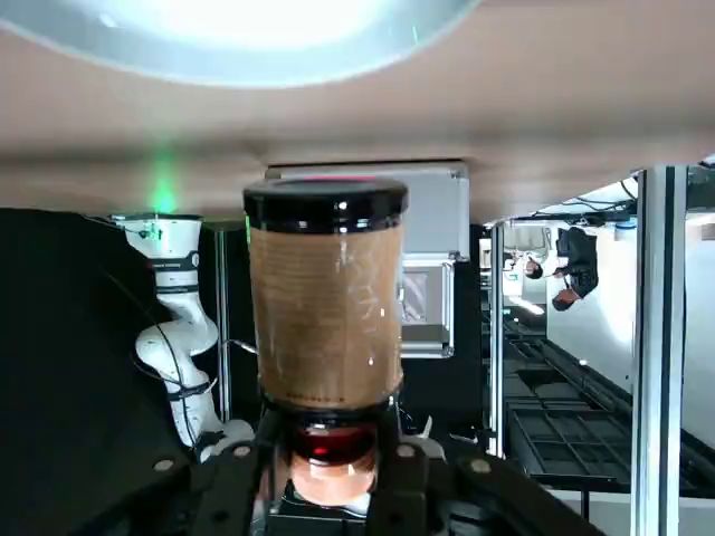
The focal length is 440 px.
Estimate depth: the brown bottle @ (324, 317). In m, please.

0.106 meters

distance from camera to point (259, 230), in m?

0.107 meters

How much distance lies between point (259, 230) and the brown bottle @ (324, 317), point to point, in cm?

2.7 centimeters

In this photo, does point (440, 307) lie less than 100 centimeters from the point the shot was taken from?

Yes

